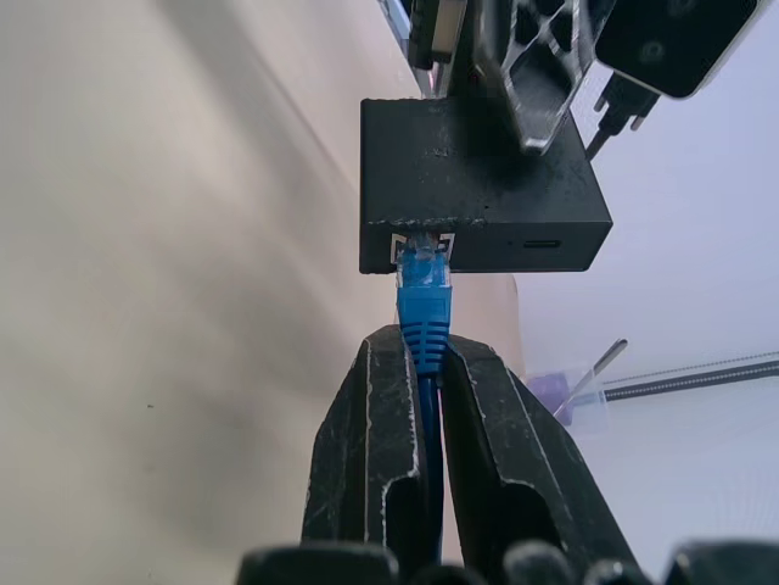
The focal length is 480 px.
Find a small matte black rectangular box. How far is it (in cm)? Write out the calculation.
Position in the image: (444, 170)
Endpoints: (362, 186), (597, 183)
Apparent size = sqrt((597 - 362)**2 + (186 - 183)**2) = 235 px
Actual size ~ 5.2 cm
Distance from the camera = focal length * actual size / apparent size = 480 * 5.2 / 235 = 10.6 cm
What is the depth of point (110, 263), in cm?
16.6
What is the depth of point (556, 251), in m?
0.11
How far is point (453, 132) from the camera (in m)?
0.11
